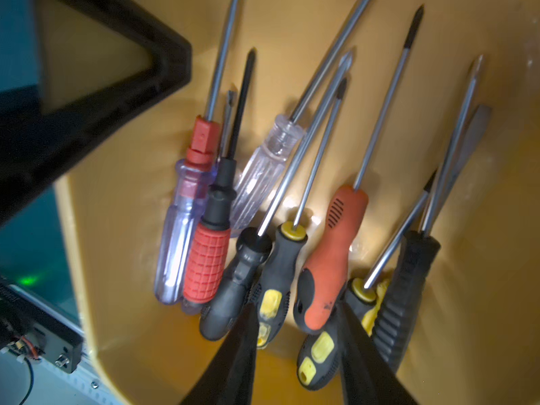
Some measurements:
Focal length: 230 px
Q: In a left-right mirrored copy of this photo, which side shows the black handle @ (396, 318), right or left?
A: Left.
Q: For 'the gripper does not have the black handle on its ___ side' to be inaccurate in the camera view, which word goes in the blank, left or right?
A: Right.
